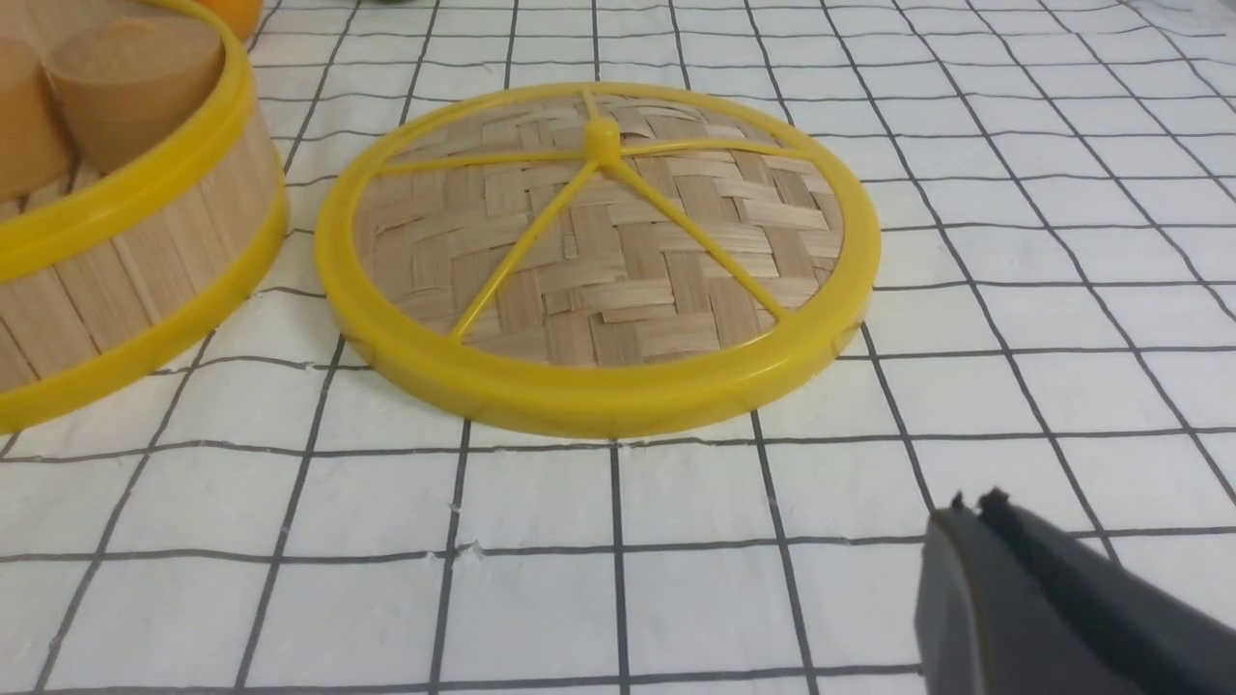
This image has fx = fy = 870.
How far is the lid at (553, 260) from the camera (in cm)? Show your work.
Physical size ~ 21.3 cm
Edges: (316, 260), (879, 260)
Apparent size = 879 - 316 = 563 px
Distance = focal length * physical size / apparent size = 870 * 21.3 / 563 = 32.9 cm
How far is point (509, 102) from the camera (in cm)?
42.2
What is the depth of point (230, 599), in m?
0.24
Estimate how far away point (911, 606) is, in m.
0.25
